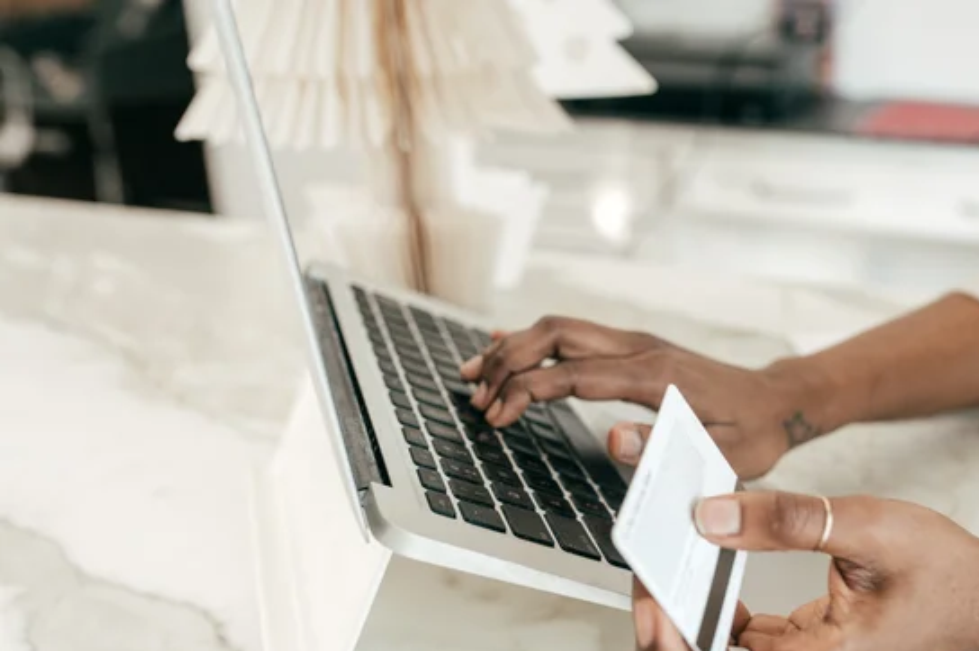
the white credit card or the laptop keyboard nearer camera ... the white credit card
